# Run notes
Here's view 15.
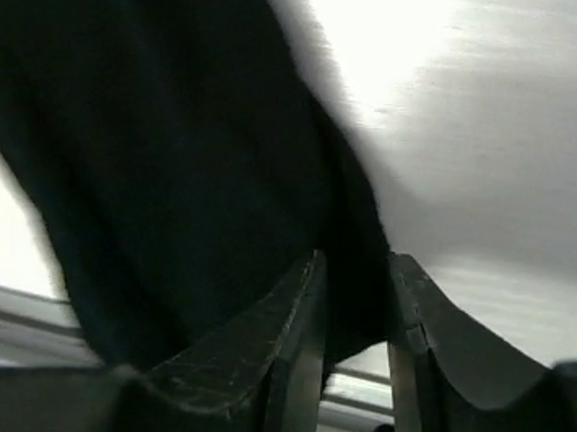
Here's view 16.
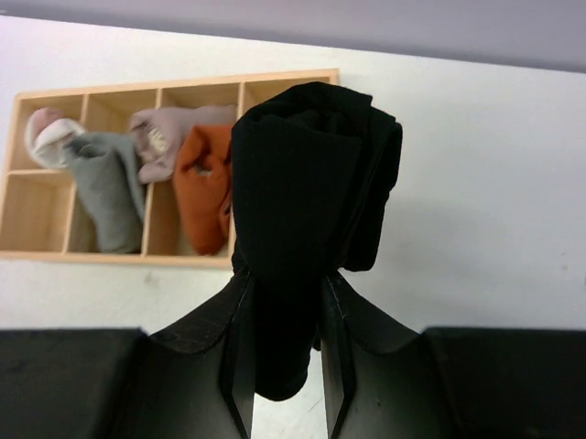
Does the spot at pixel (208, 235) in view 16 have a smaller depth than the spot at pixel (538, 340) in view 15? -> nope
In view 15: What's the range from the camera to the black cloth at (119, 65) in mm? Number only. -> 170
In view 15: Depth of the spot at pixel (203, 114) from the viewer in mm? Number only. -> 167
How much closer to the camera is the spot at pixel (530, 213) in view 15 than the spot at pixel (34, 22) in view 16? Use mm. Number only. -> 266
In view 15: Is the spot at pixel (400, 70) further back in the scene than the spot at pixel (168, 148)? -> nope
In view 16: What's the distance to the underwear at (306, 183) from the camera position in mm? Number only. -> 114
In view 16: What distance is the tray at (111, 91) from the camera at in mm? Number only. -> 307
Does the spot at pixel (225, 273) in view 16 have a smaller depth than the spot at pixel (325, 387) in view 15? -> nope
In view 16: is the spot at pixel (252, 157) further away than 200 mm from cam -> nope
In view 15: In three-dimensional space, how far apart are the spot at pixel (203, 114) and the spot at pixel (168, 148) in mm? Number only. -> 16
